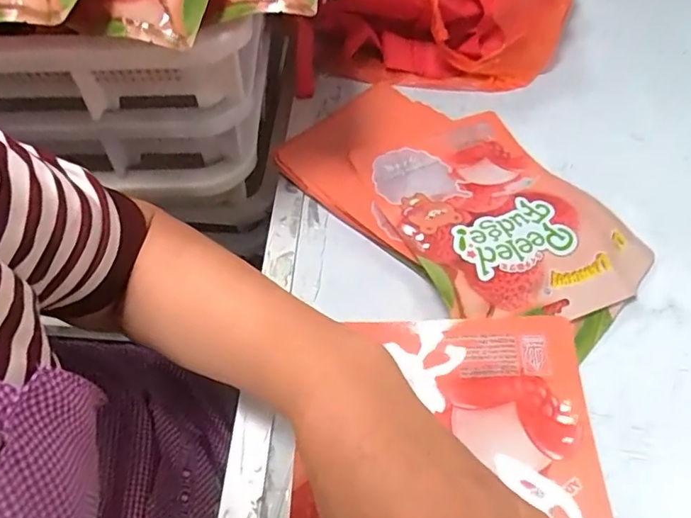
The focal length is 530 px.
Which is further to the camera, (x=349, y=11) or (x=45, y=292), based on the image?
(x=349, y=11)

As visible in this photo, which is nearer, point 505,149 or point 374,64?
point 505,149

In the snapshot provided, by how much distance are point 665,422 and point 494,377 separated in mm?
151

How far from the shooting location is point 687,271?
0.441 m

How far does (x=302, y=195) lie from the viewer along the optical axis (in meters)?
0.460

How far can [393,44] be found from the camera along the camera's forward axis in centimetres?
55.3

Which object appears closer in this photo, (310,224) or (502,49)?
(310,224)

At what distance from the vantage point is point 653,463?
1.130 ft

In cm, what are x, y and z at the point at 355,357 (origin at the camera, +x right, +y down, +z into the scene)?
(0.4, 4.3, 23.5)

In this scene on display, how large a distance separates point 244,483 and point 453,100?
40.7 centimetres

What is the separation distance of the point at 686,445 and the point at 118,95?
45.8cm

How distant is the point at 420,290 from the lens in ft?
1.384

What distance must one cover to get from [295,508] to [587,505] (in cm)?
14.0

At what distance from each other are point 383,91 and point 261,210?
0.555 ft

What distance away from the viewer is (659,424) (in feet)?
1.181

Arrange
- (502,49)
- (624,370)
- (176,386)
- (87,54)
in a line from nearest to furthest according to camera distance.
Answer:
(87,54), (624,370), (176,386), (502,49)

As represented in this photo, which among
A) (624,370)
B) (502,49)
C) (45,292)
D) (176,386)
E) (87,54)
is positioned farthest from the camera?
(502,49)

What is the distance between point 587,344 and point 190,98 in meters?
0.344

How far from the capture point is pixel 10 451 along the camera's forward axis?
0.664 feet

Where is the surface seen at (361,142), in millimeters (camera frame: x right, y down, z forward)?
(14, -106, 478)

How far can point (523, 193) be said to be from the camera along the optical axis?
442mm

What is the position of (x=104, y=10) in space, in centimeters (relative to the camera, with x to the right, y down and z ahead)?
(-14.6, -15.1, 32.0)

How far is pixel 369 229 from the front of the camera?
1.418 ft
